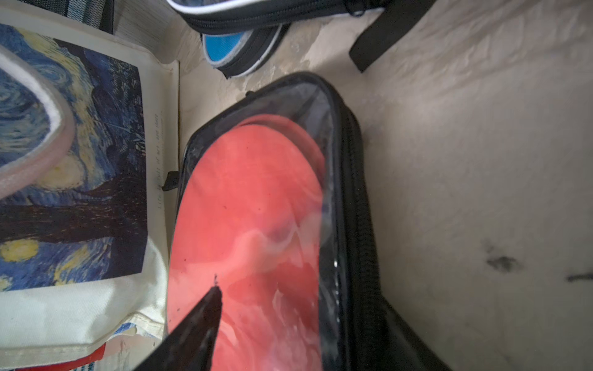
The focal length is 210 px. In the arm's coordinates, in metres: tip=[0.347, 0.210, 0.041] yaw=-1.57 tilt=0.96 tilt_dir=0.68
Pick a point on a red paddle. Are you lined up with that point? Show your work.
Red paddle: pixel (250, 208)
Where the gripper would land, going straight down: (294, 302)
Offset right in the image ≈ -0.026 m
Offset up in the image ≈ 0.041 m
Image right, in the arm's axes = (cos(yaw), sin(yaw)) = (cos(-1.57), sin(-1.57)) = (0.001, -1.000)
Image up, in the arm's axes = (-sin(yaw), cos(yaw)) = (1.000, 0.001)
Move = offset right * image right + offset up * image up = -0.026 * (0.001, -1.000) + 0.041 * (1.000, 0.001) = (0.041, 0.026) m
New position = tip + move = (0.347, 0.210) + (0.041, 0.026) = (0.388, 0.236) m
Distance to move = sqrt(0.041^2 + 0.026^2) = 0.049 m
Lined up (within 0.02 m)? 0.049 >= 0.02, so no
